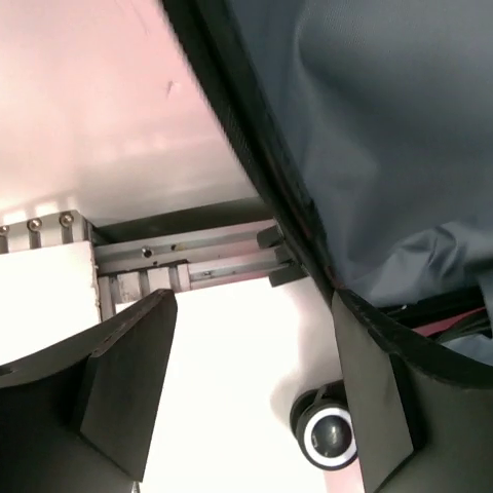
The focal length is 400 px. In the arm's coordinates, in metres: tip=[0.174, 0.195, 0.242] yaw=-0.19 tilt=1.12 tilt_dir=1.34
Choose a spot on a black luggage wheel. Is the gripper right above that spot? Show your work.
Black luggage wheel: pixel (332, 437)
Spot straight below the gripper: (242, 326)
Offset right in the picture ≈ 0.074 m
Offset up in the picture ≈ -0.092 m
Picture right, in the arm's axes = (cos(yaw), sin(yaw)) = (cos(-0.19), sin(-0.19)) = (0.982, -0.189)
Picture up, in the arm's axes = (-sin(yaw), cos(yaw)) = (0.189, 0.982)
Move = offset right × picture right + offset up × picture up = 0.074 × (0.982, -0.189) + (-0.092) × (0.189, 0.982) = (0.055, -0.104) m
New position = tip + move = (0.174, 0.195) + (0.055, -0.104) = (0.229, 0.091) m
Length of the move = √(0.055² + (-0.104)²) = 0.118 m
Lined up (within 0.02 m)? 0.118 ≥ 0.02, so no
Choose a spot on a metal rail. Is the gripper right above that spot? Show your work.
Metal rail: pixel (194, 258)
Spot straight below the gripper: (242, 326)
Offset right in the picture ≈ -0.050 m
Offset up in the picture ≈ 0.072 m
Picture right, in the arm's axes = (cos(yaw), sin(yaw)) = (cos(-0.19), sin(-0.19)) = (0.982, -0.189)
Picture up, in the arm's axes = (-sin(yaw), cos(yaw)) = (0.189, 0.982)
Move = offset right × picture right + offset up × picture up = -0.050 × (0.982, -0.189) + 0.072 × (0.189, 0.982) = (-0.035, 0.080) m
New position = tip + move = (0.174, 0.195) + (-0.035, 0.080) = (0.139, 0.275) m
Length of the move = √((-0.035)² + 0.080²) = 0.087 m
Lined up (within 0.02 m)? 0.087 ≥ 0.02, so no
